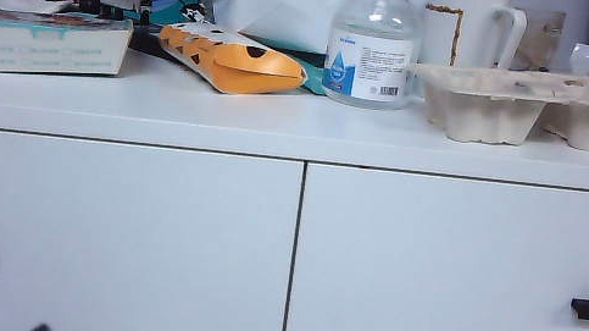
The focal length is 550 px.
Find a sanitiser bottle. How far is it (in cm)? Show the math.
Position in the image: (373, 40)
Opposite edges: (340, 7), (419, 22)
Span in the image = √((419 - 340)² + (22 - 7)²) = 80 px
True span ≈ 7.3 cm
Distance = focal length × true span / span in the image = 550 × 7.3 / 80 = 50.2 cm
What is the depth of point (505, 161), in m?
0.420
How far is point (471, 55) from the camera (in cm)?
54.6
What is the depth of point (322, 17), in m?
0.608
